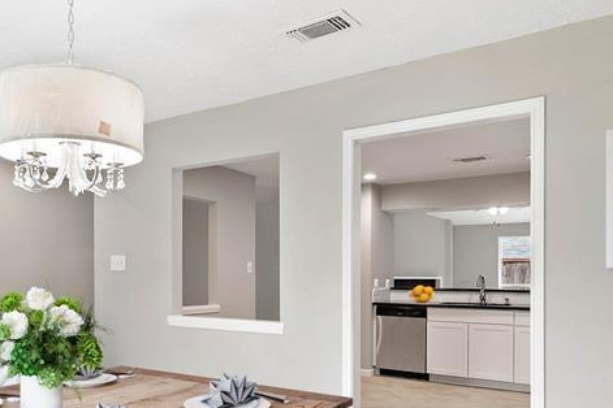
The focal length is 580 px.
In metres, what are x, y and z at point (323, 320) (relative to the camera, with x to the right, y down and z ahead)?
(0.09, 0.76, 3.75)

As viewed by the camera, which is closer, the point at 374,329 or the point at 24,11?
the point at 24,11

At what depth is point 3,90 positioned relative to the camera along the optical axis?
2.04 m

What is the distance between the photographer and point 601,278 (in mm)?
3053

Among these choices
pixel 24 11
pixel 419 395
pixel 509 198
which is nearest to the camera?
pixel 24 11

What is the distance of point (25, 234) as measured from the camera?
5.18 m

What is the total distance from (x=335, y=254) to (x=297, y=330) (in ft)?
1.91

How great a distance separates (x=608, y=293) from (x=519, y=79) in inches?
45.5

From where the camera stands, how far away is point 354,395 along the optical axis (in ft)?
11.8

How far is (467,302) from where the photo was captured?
7910mm

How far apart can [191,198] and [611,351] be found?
4.54m

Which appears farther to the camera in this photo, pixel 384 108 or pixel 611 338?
pixel 384 108

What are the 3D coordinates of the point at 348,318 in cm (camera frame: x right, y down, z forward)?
(24, 73, 366)

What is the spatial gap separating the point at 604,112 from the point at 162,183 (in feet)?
9.47

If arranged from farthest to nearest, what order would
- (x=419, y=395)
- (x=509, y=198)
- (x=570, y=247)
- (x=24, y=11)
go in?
(x=509, y=198) > (x=419, y=395) > (x=570, y=247) > (x=24, y=11)

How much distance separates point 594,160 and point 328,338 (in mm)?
1721

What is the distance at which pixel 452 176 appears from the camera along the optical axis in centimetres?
763

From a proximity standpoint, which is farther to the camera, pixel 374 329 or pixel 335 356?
pixel 374 329

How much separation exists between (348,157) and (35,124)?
2165 millimetres

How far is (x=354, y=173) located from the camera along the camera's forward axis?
3.79m

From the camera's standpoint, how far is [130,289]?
4.54m

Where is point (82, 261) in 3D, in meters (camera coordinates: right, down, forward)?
(-2.34, 0.60, 5.69)

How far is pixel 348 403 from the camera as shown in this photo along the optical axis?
7.84 ft
